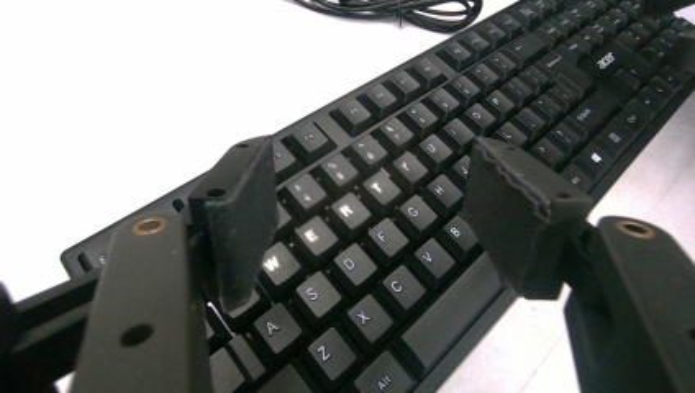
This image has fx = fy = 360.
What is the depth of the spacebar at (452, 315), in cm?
13.7
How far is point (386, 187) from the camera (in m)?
0.16
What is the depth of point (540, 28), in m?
0.25
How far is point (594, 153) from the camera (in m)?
0.20
